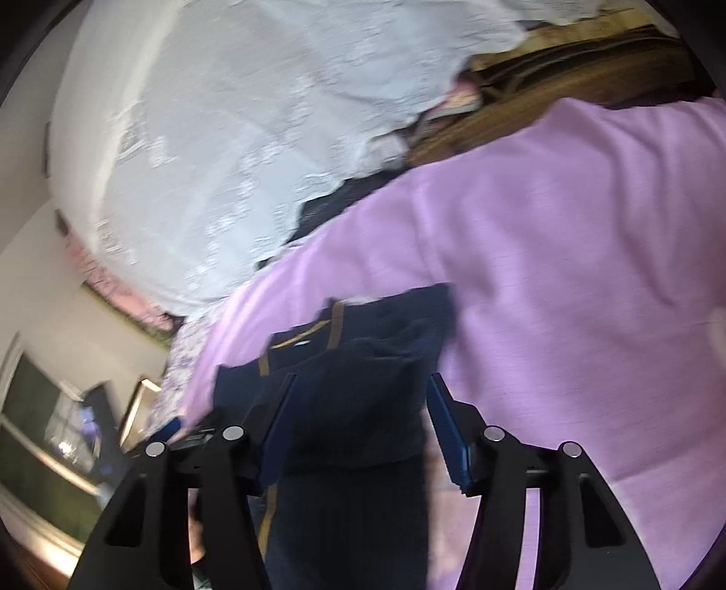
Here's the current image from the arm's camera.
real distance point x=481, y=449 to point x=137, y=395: 186 cm
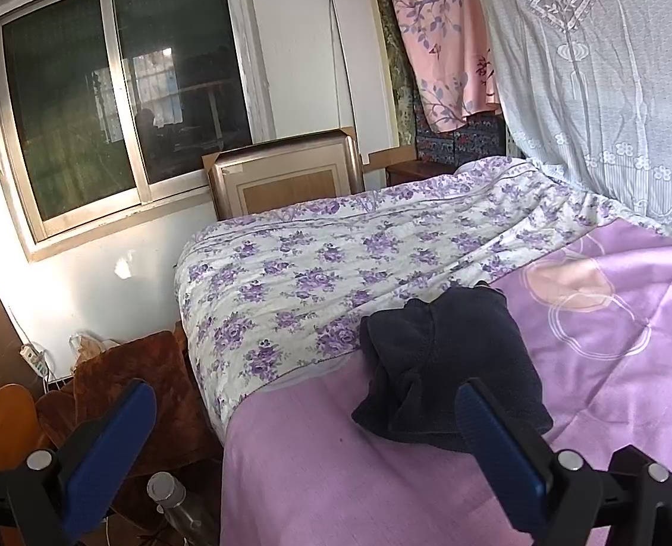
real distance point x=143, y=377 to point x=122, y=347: 8 cm
